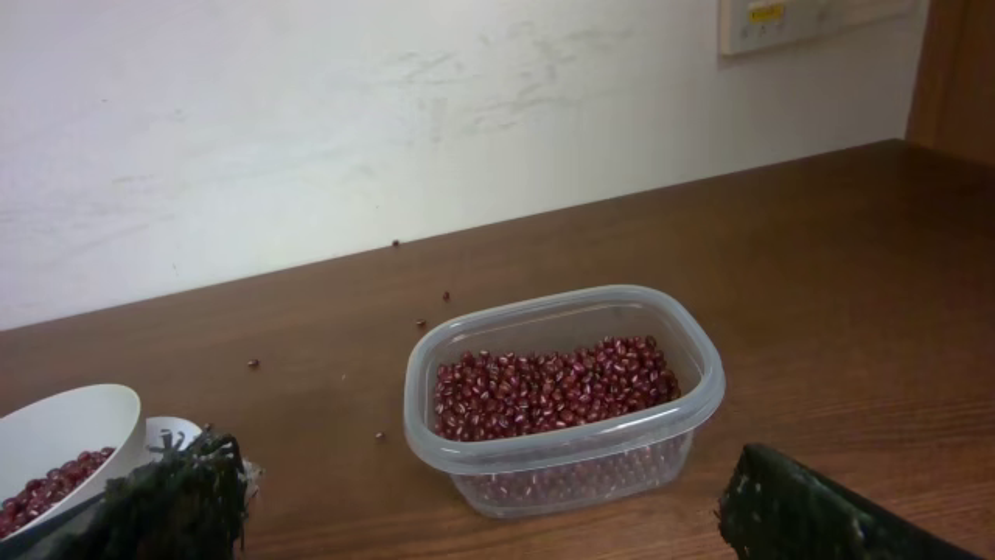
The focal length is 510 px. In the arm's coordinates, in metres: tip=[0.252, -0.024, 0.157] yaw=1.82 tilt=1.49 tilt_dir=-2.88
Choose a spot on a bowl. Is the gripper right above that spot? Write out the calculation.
Bowl: pixel (576, 467)
Going straight down, the gripper lands: below the picture
Error right in the picture ≈ 0.015 m
Error up in the picture ≈ 0.104 m
Picture right, in the arm's axes = (cos(yaw), sin(yaw)) = (cos(1.82), sin(1.82)) = (-0.247, 0.969)
Picture up, in the arm's axes = (-sin(yaw), cos(yaw)) = (-0.969, -0.247)
Move = error right × picture right + error up × picture up = 0.015 × (-0.247, 0.969) + 0.104 × (-0.969, -0.247) = (-0.104, -0.011) m
New position = tip + move = (0.252, -0.024) + (-0.104, -0.011) = (0.148, -0.035) m
Distance to move = √((-0.104)² + (-0.011)²) = 0.105 m
Lined up (within 0.02 m)? 0.105 ≥ 0.02, so no
